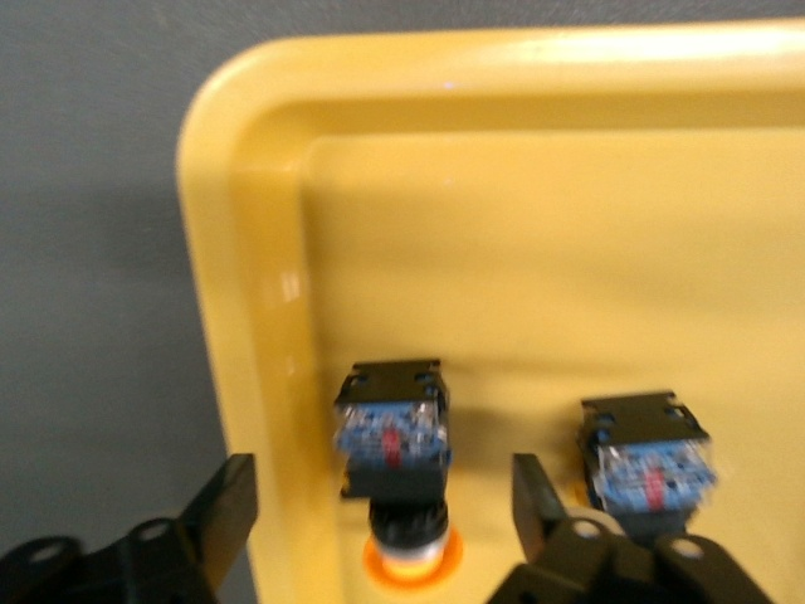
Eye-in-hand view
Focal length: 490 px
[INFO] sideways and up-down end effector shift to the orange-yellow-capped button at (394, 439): 0.7 cm right, 1.8 cm up
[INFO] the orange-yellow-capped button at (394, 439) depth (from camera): 15.2 cm
